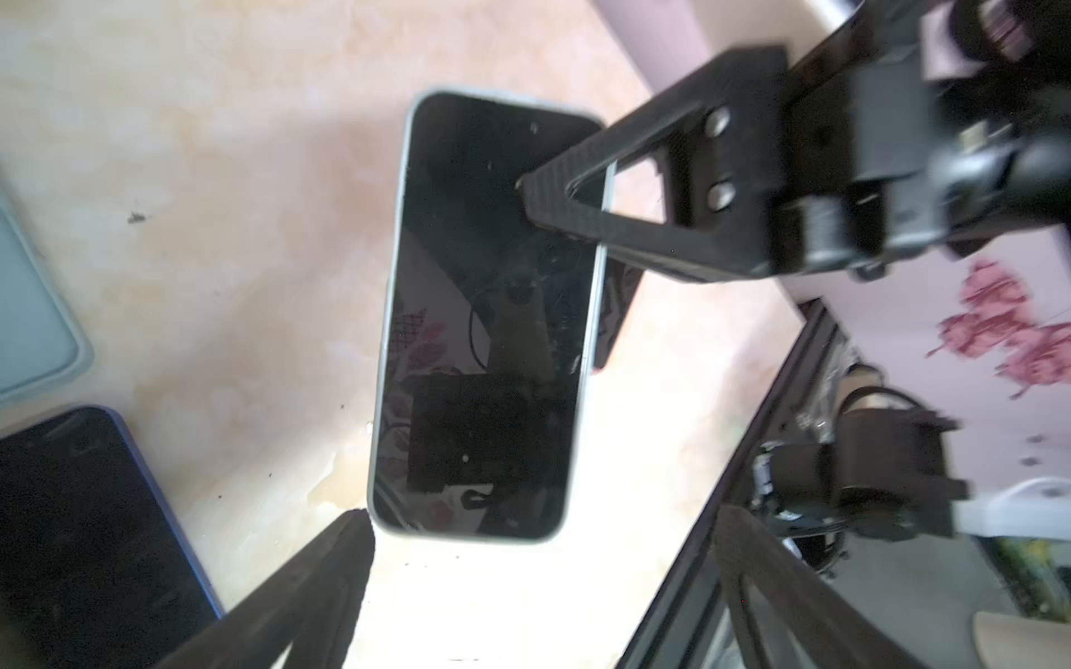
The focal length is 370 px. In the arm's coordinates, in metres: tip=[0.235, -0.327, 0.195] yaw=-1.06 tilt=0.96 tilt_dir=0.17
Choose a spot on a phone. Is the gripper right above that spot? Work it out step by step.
Phone: pixel (481, 324)
Spot straight below the gripper: (481, 524)
Offset right in the picture ≈ -0.011 m
Offset up in the picture ≈ 0.060 m
Picture right, in the arm's axes = (cos(yaw), sin(yaw)) = (cos(-1.06), sin(-1.06)) = (0.489, -0.872)
Picture up, in the arm's axes = (-sin(yaw), cos(yaw)) = (0.872, 0.489)
Move = offset right · picture right + offset up · picture up = -0.011 · (0.489, -0.872) + 0.060 · (0.872, 0.489) = (0.047, 0.039) m
New position = tip + move = (0.235, -0.327) + (0.047, 0.039) = (0.282, -0.288) m
Length of the move = √(0.047² + 0.039²) = 0.061 m
Lined up (within 0.02 m)? 0.061 ≥ 0.02, so no
